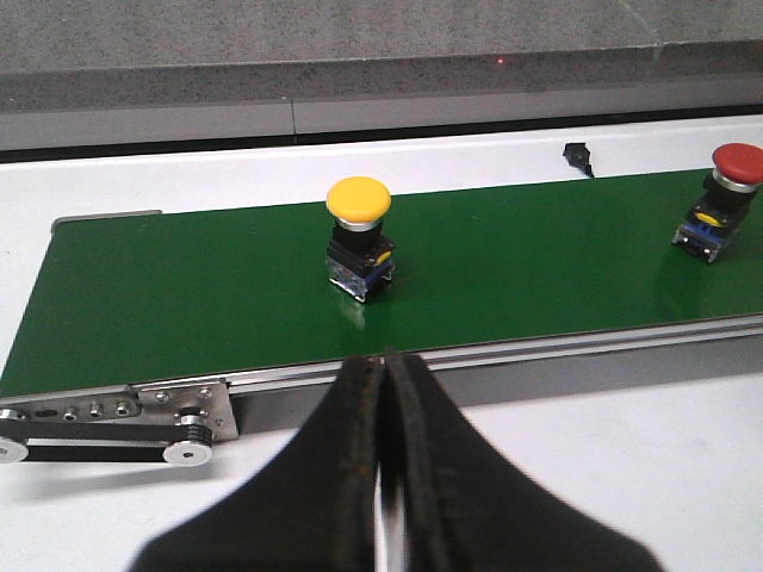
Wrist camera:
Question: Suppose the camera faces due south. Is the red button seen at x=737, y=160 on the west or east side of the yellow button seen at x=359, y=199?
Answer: west

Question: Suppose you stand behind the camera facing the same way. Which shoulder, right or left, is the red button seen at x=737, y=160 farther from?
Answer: left

